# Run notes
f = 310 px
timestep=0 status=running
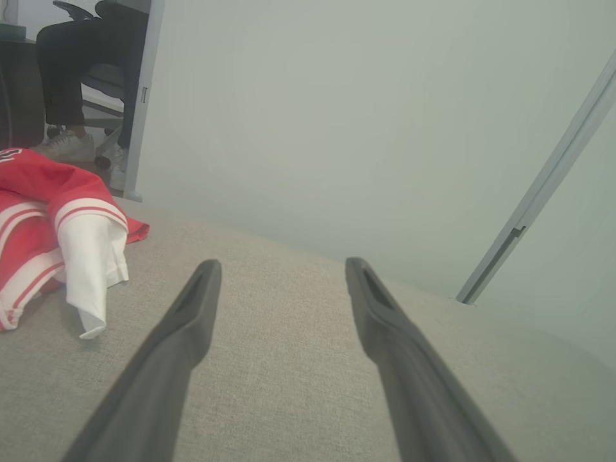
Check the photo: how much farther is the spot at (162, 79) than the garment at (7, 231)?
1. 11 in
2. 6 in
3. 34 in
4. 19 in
4
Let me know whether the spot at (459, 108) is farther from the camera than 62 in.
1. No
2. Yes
1
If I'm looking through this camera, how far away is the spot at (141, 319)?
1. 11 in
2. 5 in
1
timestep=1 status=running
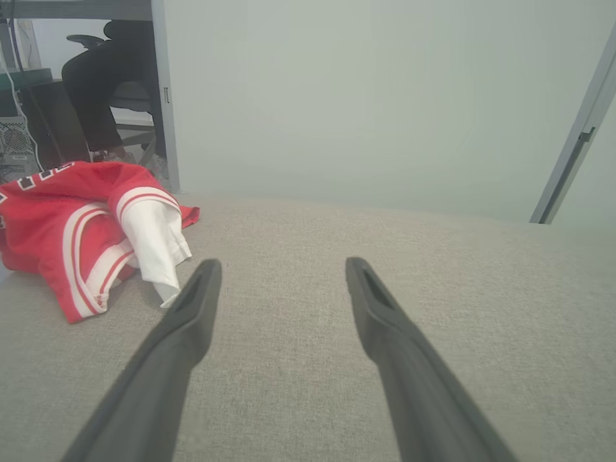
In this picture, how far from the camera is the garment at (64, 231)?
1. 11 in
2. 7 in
1
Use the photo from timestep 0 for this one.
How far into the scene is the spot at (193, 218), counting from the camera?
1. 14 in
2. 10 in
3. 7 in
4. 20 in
4
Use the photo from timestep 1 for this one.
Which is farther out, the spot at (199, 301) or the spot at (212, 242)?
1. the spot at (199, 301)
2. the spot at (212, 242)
2
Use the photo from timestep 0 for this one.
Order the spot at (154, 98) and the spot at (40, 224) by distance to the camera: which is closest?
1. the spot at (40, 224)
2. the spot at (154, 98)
1
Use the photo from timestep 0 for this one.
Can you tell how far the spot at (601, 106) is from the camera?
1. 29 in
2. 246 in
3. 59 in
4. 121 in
1
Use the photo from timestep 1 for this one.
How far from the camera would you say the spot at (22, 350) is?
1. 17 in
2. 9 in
2
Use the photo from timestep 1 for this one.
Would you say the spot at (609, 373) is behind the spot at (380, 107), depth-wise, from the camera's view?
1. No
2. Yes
1
